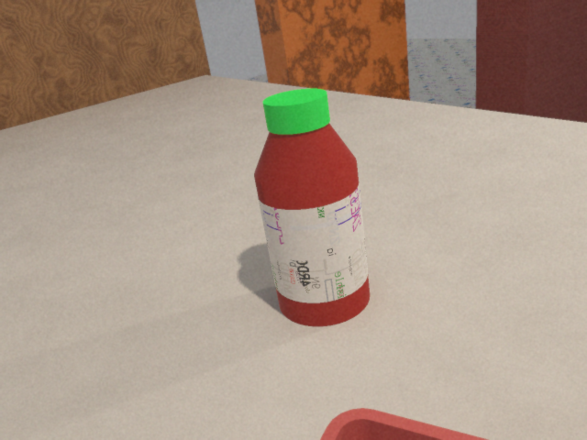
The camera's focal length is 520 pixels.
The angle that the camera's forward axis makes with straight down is 64 deg.
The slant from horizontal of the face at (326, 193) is 90 deg.
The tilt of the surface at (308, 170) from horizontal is 61 deg.
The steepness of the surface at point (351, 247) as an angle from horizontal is 90 deg.
